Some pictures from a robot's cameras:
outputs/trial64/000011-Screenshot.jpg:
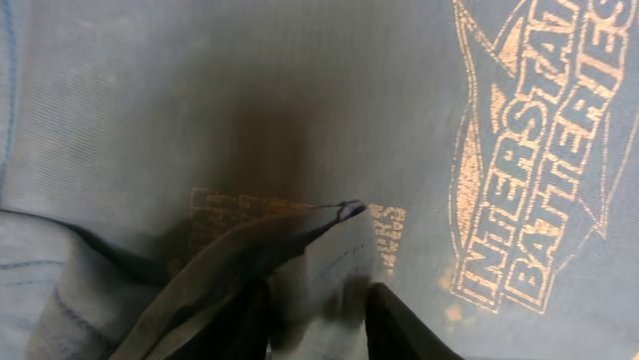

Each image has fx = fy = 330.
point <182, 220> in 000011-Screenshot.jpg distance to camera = 10.6 centimetres
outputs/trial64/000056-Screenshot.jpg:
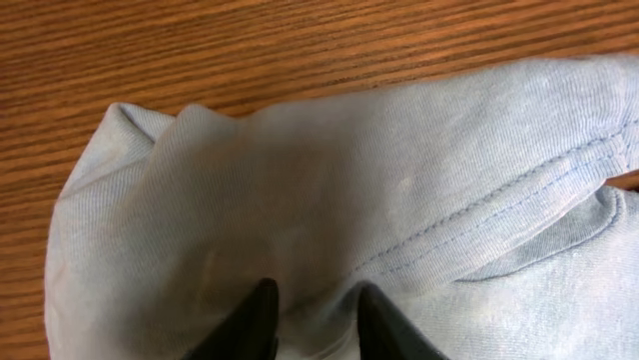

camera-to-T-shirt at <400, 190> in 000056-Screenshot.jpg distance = 9.3 centimetres
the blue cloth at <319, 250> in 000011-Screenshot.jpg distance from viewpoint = 9.9 centimetres
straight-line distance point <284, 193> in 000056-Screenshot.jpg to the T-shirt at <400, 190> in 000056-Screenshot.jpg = 3.4 centimetres
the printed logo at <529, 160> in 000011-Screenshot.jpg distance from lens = 9.9 centimetres
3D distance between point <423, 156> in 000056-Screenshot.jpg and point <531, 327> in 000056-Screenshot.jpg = 6.4 centimetres
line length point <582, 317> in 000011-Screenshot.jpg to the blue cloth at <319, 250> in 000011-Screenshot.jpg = 9.4 centimetres
